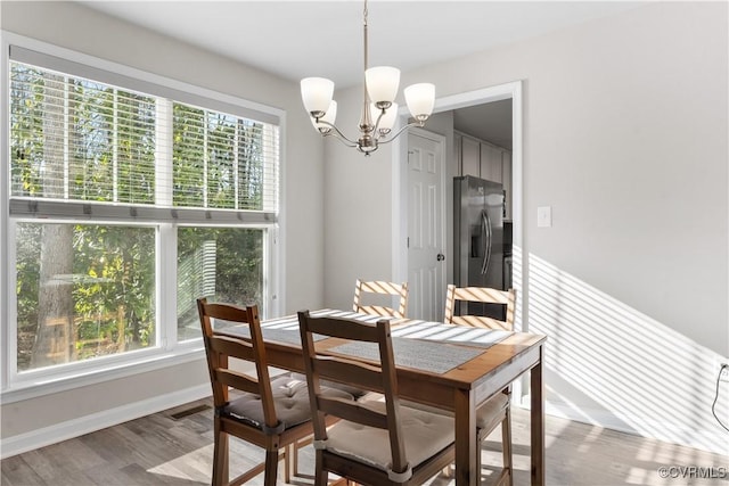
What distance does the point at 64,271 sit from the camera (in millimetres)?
2674

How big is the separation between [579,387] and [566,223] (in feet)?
3.50

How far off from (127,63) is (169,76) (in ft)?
0.93

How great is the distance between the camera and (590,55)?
114 inches

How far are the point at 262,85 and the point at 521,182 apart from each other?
2213 millimetres

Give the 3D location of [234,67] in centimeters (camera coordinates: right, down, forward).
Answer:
(-102, -137, 355)

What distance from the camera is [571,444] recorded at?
2559 mm

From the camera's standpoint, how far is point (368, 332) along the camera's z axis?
136cm

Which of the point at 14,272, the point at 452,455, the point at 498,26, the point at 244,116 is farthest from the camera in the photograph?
the point at 244,116

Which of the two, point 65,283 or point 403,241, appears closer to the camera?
point 65,283

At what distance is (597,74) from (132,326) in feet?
11.3

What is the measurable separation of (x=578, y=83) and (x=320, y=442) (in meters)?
2.69

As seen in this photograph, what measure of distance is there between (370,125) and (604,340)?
2.00 m

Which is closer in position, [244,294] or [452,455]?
[452,455]

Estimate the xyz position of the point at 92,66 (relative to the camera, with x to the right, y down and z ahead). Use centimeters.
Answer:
(-164, -107, 273)

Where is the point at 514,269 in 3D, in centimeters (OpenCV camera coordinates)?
(106, 18, 319)

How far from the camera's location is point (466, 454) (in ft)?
4.72

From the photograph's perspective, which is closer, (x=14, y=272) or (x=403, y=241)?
(x=14, y=272)

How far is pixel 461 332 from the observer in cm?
215

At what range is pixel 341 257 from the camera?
418 cm

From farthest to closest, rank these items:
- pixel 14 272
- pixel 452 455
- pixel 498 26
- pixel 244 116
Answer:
pixel 244 116 → pixel 498 26 → pixel 14 272 → pixel 452 455

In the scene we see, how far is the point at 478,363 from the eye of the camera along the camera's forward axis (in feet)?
5.32

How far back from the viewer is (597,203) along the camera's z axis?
287 centimetres
